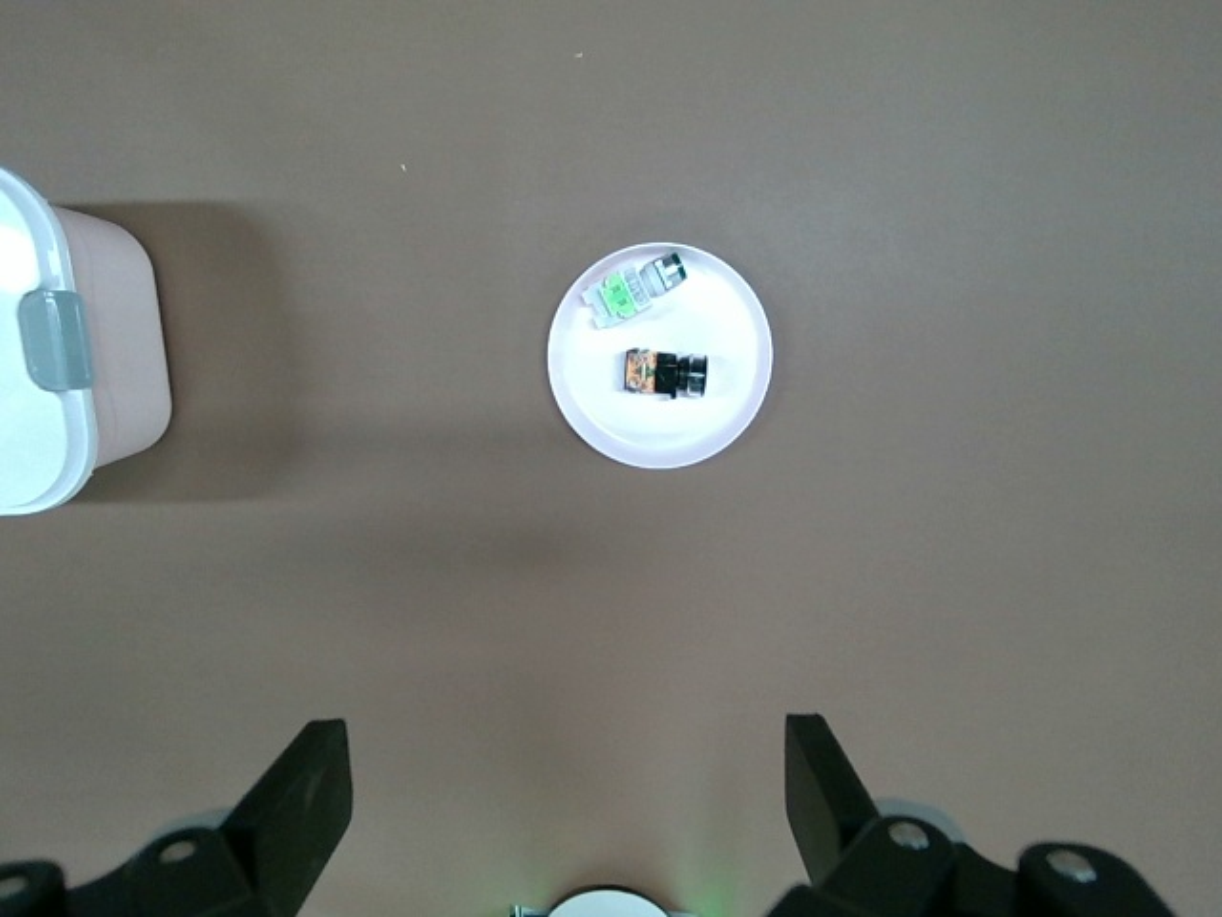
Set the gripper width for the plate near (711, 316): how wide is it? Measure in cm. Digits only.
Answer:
18.4
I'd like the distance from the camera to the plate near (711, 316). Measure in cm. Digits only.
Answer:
61.5
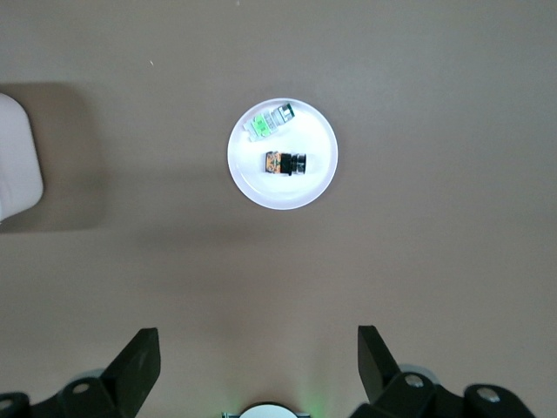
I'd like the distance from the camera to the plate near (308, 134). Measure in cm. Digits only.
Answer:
56.9
